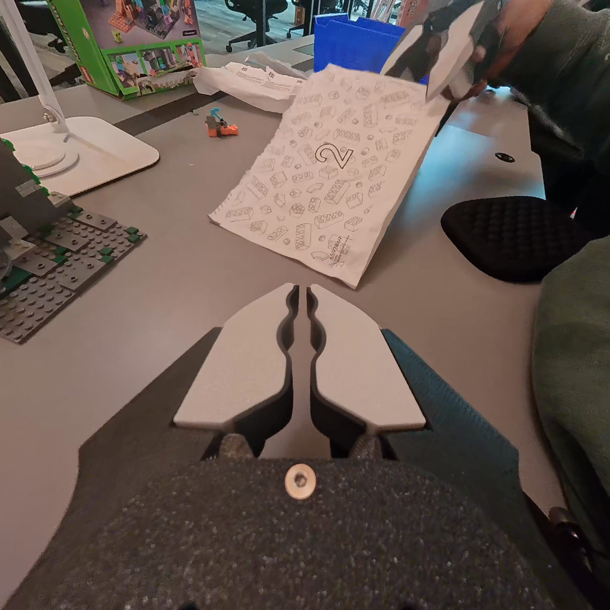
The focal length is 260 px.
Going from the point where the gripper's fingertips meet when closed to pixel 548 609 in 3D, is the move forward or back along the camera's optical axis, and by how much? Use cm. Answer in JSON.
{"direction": "back", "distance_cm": 10.7}

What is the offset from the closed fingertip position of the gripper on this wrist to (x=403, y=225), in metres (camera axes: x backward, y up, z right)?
(-0.169, 0.088, 0.121)

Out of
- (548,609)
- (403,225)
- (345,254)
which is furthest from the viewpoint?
(403,225)

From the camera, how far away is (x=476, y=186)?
38.8 centimetres

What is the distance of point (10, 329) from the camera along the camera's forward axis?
0.181 meters

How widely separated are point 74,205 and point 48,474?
242 mm

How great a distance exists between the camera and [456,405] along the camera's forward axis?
68mm

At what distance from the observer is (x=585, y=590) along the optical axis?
0.126 m

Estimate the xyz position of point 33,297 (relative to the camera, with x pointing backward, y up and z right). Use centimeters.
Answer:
(-19.9, 0.6, -21.1)

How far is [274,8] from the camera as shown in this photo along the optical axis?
2.687 metres

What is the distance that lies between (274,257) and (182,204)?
129mm

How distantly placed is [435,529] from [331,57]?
752 mm

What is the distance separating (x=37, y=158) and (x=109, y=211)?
0.375 ft

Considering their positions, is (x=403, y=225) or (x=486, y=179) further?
(x=486, y=179)

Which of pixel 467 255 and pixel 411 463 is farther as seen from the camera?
pixel 467 255

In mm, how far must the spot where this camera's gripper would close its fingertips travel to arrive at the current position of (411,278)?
163

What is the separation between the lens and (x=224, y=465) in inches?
2.00

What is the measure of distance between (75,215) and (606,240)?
47.3 centimetres

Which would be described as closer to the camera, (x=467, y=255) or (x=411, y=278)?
(x=411, y=278)

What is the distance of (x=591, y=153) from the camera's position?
12.64 inches

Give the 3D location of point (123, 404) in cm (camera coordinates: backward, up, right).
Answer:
(-16.7, -6.5, -11.8)

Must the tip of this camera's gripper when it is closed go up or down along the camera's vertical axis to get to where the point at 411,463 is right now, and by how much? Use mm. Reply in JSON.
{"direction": "down", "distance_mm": 44}

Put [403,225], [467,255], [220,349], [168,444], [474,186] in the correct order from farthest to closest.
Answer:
1. [474,186]
2. [403,225]
3. [467,255]
4. [220,349]
5. [168,444]

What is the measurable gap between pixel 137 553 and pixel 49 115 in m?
0.482

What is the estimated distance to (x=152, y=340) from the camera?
19.4cm

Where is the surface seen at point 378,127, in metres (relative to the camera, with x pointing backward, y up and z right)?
(-0.278, 0.193, 0.080)

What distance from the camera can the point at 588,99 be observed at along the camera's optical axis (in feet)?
0.949
